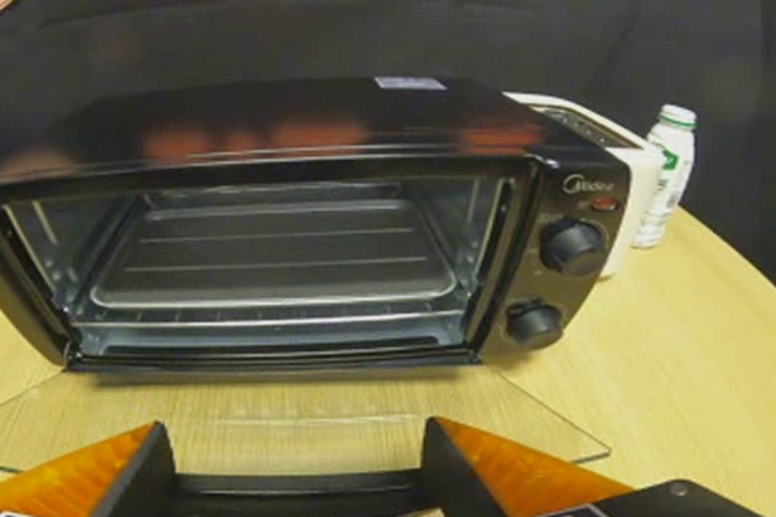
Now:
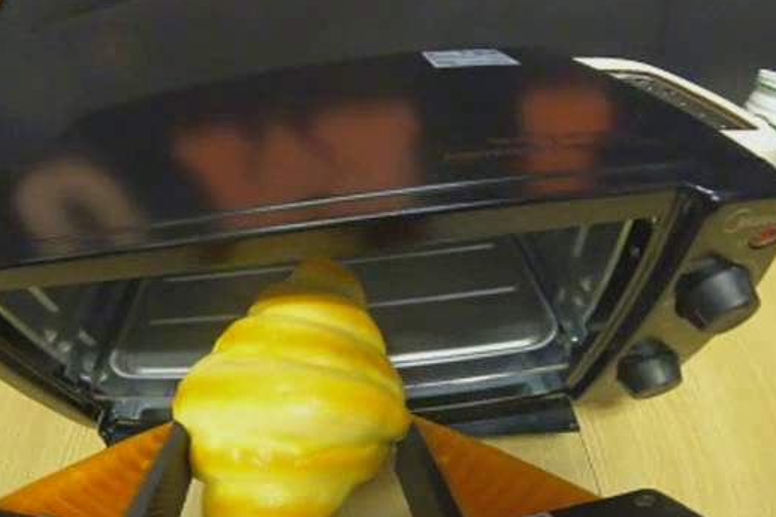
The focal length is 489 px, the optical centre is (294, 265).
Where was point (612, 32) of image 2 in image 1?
[551, 74]
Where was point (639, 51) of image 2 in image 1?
[571, 92]
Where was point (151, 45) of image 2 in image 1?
[142, 54]
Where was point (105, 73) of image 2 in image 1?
[94, 75]
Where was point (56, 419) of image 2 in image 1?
[23, 357]
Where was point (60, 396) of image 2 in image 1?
[41, 324]
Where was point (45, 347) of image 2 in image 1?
[42, 272]
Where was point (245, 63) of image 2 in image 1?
[223, 79]
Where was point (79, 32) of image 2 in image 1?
[79, 33]
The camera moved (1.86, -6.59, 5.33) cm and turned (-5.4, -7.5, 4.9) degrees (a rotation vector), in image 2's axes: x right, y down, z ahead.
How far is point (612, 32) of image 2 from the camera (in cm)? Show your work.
Same point in image 1: (551, 74)
Lens distortion: too large to triangulate
Depth by eye ≈ 51.2 cm
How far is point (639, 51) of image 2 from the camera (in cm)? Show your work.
Same point in image 1: (571, 92)
Lens distortion: too large to triangulate
Depth by eye ≈ 52.2 cm
